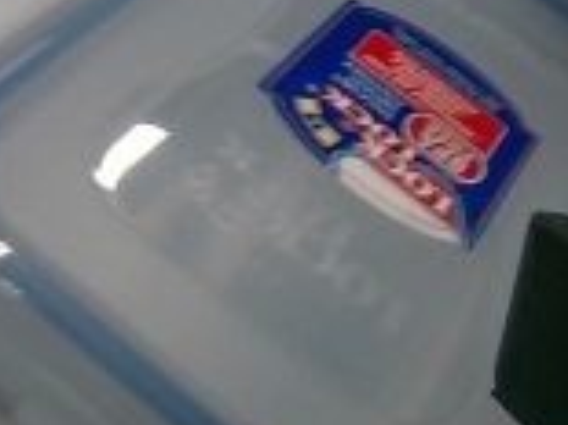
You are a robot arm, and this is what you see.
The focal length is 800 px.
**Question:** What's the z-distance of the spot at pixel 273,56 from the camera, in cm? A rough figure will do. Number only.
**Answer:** 12

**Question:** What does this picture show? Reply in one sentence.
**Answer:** It is a blurry close-up of a clear plastic container with a brand sticker on its surface and raised lettering moulded into the plastic.

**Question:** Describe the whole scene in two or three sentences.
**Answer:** A translucent plastic container with blue edging fills most of the view, with a colourful sticker near the top right and faint raised lettering on the plastic. A bright patch of light reflects off its left side. A dark object, probably part of the gripper, pokes in at the right edge.

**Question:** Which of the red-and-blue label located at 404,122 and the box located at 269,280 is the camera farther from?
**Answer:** red-and-blue label

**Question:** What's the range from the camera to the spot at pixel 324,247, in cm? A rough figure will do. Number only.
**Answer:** 11

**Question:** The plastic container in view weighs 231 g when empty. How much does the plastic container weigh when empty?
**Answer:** 231 g

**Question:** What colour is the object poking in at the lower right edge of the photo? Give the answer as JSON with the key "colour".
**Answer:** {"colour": "black"}

